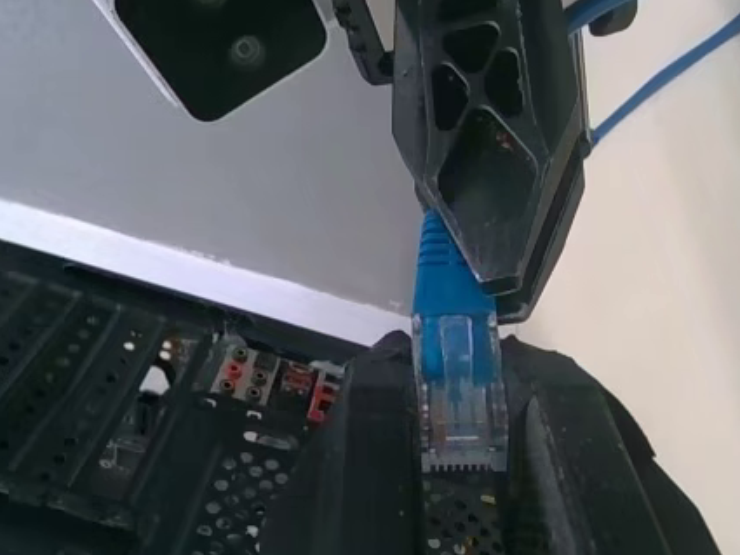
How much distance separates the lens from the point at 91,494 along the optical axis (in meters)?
0.25

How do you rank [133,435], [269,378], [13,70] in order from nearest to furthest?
1. [133,435]
2. [269,378]
3. [13,70]

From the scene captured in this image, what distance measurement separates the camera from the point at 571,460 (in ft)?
0.22

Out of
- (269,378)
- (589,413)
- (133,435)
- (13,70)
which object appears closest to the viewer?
(589,413)

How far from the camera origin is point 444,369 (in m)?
0.09

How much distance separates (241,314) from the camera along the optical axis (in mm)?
350

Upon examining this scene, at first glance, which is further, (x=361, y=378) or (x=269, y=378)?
(x=269, y=378)

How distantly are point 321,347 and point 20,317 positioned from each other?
13.8cm

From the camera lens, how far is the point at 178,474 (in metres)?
0.26

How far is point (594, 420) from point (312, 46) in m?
0.13

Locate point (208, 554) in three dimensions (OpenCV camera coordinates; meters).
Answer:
(-0.056, 0.096, 0.236)

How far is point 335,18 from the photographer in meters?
0.16

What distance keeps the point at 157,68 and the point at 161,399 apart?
6.79 inches

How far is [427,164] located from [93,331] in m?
0.26

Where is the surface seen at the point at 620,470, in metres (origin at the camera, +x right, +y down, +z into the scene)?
(0.024, 0.019, 0.064)

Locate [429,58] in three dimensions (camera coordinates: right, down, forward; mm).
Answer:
(9, -32, 102)

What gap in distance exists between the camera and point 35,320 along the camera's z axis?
31.4cm

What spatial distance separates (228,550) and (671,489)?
0.675 feet

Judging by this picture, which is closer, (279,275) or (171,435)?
(171,435)

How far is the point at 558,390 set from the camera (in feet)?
0.26

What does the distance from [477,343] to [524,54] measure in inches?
1.57

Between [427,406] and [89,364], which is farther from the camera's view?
[89,364]

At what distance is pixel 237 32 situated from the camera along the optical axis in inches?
6.35
